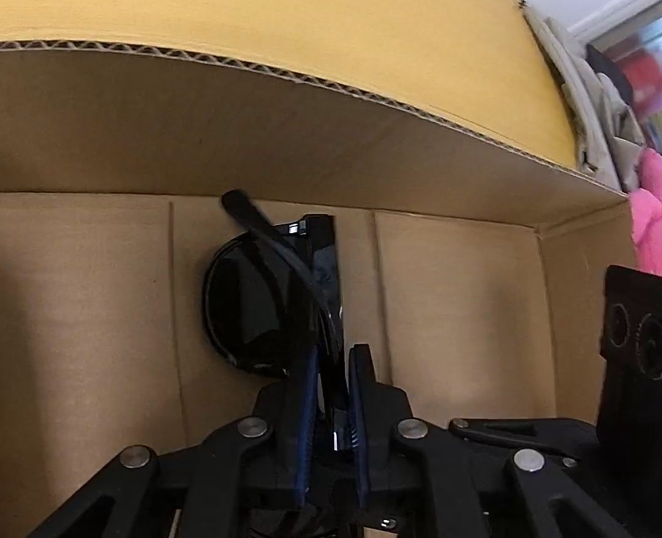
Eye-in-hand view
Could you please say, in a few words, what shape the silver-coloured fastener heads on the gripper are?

Round, like flat discs

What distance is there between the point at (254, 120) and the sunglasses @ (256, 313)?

Straight line: 73 millimeters.

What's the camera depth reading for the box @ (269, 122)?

Depth: 104 millimeters.

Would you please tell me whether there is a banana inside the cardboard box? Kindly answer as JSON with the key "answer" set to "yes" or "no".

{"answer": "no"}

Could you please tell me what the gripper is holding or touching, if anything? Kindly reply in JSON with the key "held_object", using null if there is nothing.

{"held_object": "black sunglasses"}

